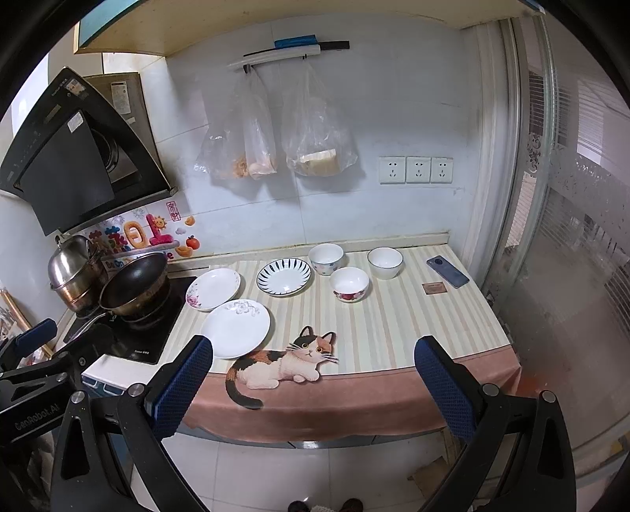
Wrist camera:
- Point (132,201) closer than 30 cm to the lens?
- no
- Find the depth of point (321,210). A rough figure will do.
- 81 cm, roughly.
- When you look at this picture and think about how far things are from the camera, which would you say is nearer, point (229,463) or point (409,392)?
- That would be point (409,392).
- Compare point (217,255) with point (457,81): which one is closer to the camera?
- I'd say point (457,81).
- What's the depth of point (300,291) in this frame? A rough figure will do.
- Its depth is about 76 cm.
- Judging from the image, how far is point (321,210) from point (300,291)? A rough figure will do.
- I'd say 28 cm.
